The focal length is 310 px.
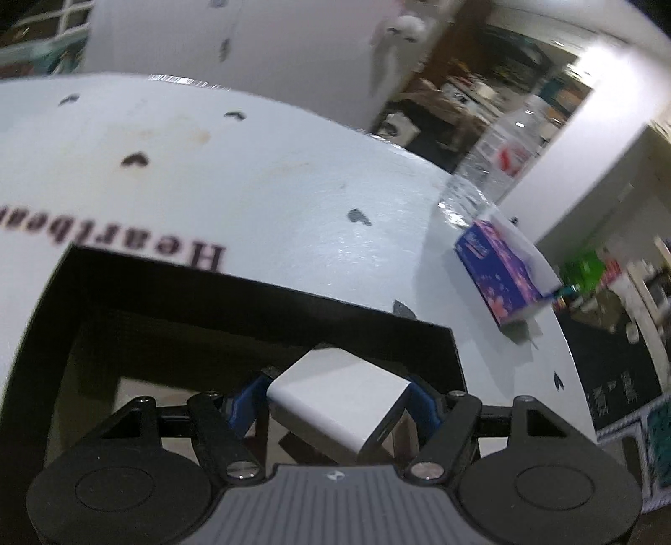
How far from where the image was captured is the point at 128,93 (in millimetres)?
284

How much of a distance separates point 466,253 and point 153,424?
0.355 meters

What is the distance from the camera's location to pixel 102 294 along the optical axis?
0.400 ft

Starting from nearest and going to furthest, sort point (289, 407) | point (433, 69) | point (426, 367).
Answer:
point (289, 407)
point (426, 367)
point (433, 69)

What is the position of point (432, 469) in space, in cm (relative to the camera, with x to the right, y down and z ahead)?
(2.2, 3.7, 6.1)

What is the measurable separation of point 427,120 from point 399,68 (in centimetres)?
20.9

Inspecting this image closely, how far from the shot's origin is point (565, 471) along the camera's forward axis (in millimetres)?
48

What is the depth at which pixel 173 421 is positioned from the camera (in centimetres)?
8.6

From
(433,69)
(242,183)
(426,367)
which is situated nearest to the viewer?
(426,367)

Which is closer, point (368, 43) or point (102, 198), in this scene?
point (102, 198)

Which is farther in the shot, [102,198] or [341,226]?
[341,226]

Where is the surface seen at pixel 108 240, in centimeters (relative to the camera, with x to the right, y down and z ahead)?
(-15.9, -4.6, 17.5)

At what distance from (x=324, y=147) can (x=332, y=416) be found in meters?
0.363

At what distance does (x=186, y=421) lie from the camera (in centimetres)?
8.7

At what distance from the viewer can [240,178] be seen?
26.9 cm

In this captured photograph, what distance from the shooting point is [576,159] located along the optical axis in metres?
1.145

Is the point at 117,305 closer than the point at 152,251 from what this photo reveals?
Yes

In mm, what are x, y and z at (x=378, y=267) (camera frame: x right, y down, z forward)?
(39, -34, 278)

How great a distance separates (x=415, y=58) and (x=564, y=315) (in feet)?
4.375

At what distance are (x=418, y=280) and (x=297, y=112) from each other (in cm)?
32.9

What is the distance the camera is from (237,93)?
0.385m

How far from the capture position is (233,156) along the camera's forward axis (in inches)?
11.24

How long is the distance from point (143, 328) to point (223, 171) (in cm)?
18.6
